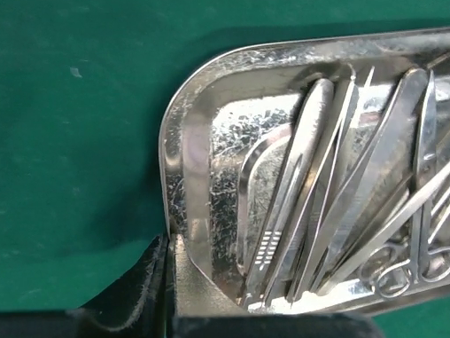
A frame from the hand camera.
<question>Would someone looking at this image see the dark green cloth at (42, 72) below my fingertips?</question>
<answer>No.</answer>
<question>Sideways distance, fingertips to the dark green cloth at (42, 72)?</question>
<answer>Left 4.0 centimetres.</answer>
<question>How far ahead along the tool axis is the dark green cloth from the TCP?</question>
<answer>2.3 centimetres.</answer>
